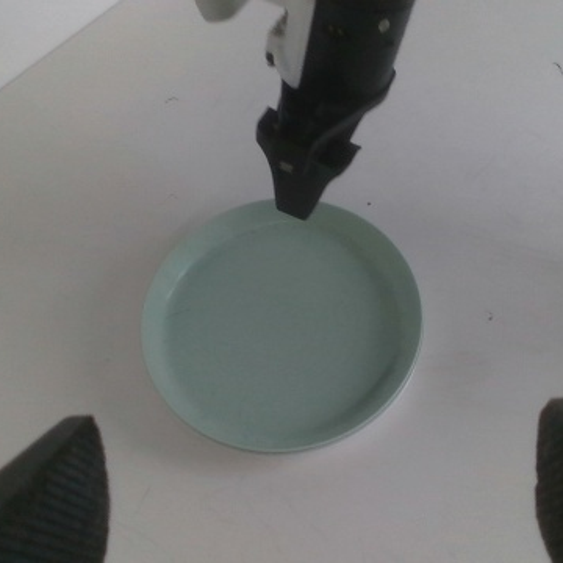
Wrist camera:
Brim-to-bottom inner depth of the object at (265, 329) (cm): 1.9 cm
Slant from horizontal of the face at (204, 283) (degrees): 3°
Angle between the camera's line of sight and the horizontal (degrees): 55°
